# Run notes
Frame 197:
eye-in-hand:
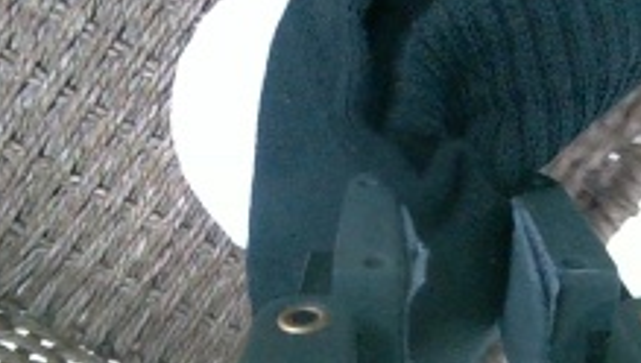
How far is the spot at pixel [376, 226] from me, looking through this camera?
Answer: 8.7 cm
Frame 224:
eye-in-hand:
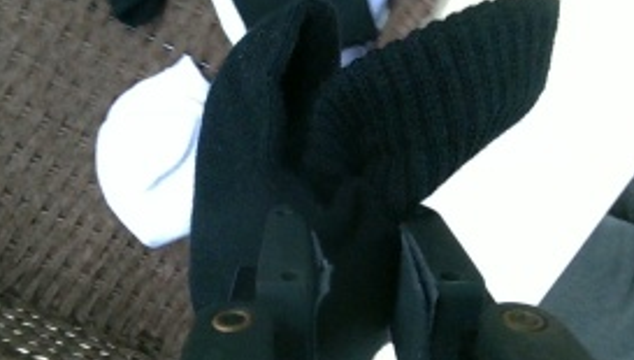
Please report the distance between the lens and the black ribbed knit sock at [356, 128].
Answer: 11.7 cm
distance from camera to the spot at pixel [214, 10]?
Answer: 29.6 cm
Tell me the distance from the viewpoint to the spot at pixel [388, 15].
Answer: 26.5 cm
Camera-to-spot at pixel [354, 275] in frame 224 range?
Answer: 10.0 cm
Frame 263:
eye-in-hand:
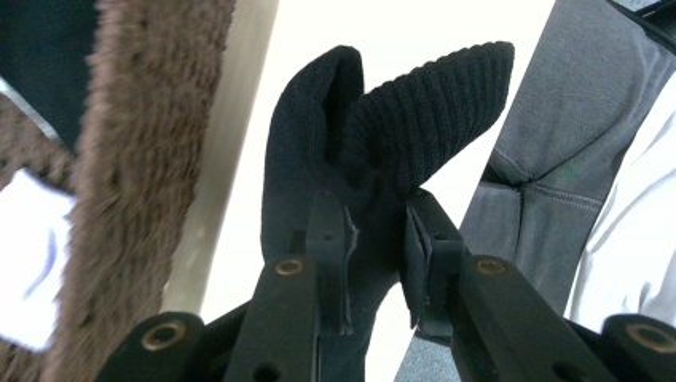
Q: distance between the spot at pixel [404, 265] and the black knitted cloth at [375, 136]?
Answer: 4.2 cm
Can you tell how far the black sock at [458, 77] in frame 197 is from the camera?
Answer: 11.5 cm
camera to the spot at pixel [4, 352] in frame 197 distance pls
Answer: 24.5 cm
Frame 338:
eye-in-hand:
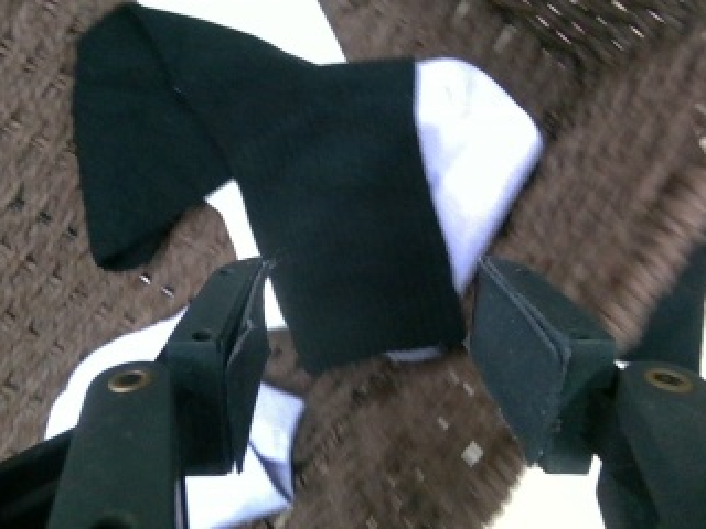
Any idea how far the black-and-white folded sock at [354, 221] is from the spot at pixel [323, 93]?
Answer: 5.0 cm
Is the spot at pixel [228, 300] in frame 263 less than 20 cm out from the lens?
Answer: no
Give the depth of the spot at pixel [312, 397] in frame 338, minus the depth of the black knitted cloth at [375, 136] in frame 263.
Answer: 10.6 cm
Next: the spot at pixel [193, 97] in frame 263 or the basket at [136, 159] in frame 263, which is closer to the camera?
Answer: the basket at [136, 159] in frame 263
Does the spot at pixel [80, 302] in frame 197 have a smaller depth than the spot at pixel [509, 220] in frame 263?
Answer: yes
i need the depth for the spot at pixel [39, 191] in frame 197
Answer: 25.5 cm
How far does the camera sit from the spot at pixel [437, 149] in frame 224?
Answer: 11.7 cm
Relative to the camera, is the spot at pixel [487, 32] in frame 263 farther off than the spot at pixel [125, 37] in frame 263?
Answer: yes
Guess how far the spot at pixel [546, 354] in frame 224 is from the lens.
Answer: 6.5 cm
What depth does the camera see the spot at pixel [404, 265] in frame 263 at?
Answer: 10.0 cm
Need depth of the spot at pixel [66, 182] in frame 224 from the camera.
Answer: 30.5 cm
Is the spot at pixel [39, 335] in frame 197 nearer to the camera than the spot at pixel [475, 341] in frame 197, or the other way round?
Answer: the spot at pixel [475, 341] in frame 197
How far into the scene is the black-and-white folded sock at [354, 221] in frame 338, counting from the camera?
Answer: 17.7 cm
